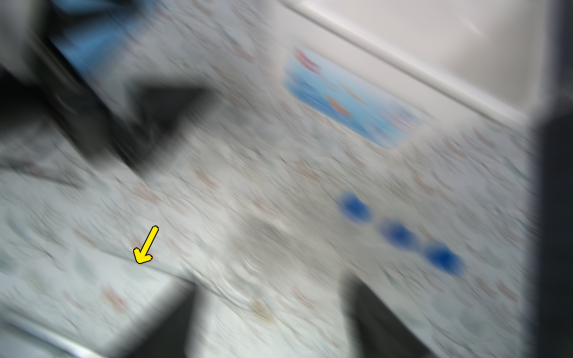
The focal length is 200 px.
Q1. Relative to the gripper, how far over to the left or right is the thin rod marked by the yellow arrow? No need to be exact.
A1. 185 mm left

